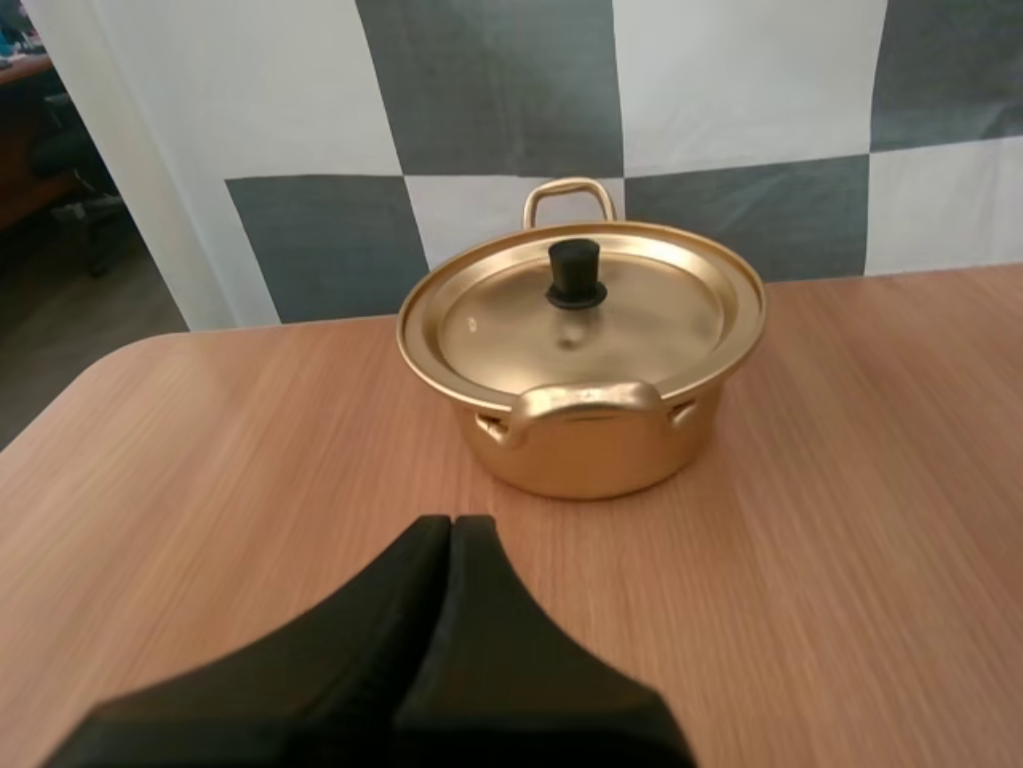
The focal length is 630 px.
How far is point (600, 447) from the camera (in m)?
0.252
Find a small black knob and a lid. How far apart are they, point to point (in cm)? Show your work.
Small black knob: at (577, 288), depth ≈ 28.2 cm
Lid: at (609, 300), depth ≈ 29.1 cm
Gap in the image plane ≈ 1.6 cm
Depth gap = 29.1 - 28.2 = 0.9 cm
Straight-line distance = √(gap in the image plane² + depth gap²) = √(1.6² + 0.9²) = 1.8 cm
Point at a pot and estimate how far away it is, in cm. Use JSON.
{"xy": [581, 344], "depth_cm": 26.2}
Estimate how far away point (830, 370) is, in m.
0.342
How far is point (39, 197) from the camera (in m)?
3.022
